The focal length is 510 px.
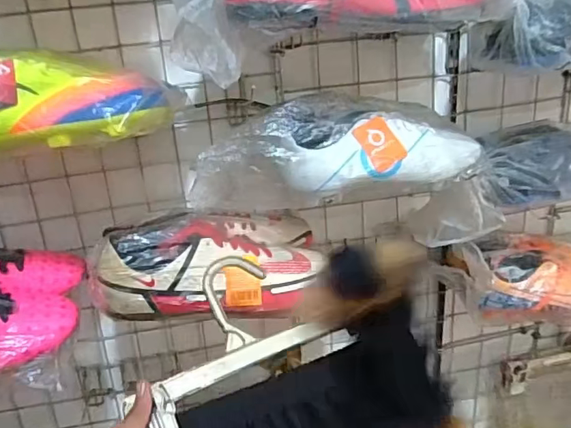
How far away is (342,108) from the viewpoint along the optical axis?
0.61 m

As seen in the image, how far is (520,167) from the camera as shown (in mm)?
647

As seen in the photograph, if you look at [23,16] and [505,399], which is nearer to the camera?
[23,16]

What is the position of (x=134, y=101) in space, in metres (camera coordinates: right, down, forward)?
(-0.139, -0.103, 0.455)

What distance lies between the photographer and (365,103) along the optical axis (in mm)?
630

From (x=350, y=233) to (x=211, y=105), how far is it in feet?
0.95

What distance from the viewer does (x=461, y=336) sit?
0.92m

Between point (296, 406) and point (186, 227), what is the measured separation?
0.22 metres

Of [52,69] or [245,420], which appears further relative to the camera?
[52,69]

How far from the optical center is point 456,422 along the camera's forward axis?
0.45 metres

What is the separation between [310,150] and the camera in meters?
0.56

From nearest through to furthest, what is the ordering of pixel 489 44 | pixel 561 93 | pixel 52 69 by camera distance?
pixel 52 69, pixel 489 44, pixel 561 93

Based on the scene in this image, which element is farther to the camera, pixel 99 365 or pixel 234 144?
pixel 99 365

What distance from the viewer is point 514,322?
951 millimetres

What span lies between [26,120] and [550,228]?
0.82m

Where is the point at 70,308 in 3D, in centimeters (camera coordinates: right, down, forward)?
(-25.1, 11.0, 58.1)

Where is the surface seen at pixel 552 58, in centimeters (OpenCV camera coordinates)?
(29.4, -17.2, 57.8)

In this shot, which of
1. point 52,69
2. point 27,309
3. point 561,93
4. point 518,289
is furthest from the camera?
point 561,93

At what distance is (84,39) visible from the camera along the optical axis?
1.990 ft

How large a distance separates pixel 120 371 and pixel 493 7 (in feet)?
2.31

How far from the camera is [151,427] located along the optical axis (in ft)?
1.29

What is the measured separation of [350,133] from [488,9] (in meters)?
0.18

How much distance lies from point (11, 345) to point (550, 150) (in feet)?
2.22
